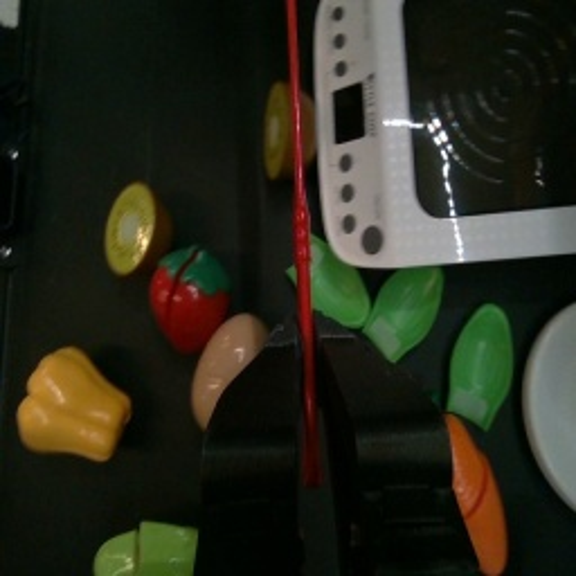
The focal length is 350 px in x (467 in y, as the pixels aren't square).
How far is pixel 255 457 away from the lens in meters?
0.071

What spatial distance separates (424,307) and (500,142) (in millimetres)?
84

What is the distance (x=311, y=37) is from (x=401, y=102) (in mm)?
92

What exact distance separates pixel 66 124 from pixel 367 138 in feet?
0.808

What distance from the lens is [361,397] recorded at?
0.084m

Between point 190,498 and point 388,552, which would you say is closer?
point 388,552

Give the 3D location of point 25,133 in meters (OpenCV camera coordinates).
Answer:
(-0.217, -0.096, 0.289)

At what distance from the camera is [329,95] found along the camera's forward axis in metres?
0.233

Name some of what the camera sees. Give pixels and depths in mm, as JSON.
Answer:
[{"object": "stove", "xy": [462, 124], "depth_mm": 210}, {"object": "toy fruit", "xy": [194, 298], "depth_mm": 212}]

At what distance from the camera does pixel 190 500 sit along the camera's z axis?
0.764ft

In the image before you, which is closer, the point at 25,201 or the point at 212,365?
the point at 212,365

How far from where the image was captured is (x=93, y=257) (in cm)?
26.8

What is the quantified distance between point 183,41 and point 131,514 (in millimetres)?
272

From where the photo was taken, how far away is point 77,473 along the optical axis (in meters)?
0.245

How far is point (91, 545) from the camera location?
23.7 centimetres

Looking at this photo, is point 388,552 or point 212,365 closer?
point 388,552

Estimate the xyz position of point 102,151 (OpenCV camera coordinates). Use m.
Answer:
(-0.149, -0.083, 0.282)

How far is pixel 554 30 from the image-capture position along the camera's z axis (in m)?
0.209
